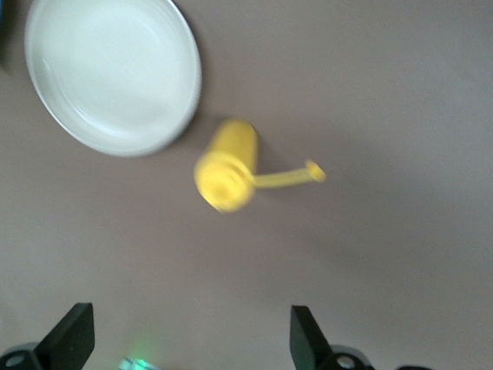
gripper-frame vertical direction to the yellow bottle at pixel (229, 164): up
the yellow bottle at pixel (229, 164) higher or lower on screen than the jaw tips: higher
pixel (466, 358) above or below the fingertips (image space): below
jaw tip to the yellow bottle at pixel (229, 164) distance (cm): 14.7
